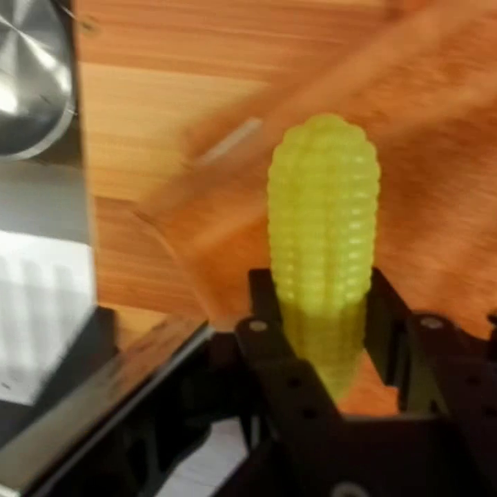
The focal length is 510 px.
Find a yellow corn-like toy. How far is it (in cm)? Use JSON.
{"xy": [325, 168], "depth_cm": 12.7}
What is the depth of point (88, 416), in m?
0.092
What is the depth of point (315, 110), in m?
0.194
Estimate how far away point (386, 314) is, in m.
0.133
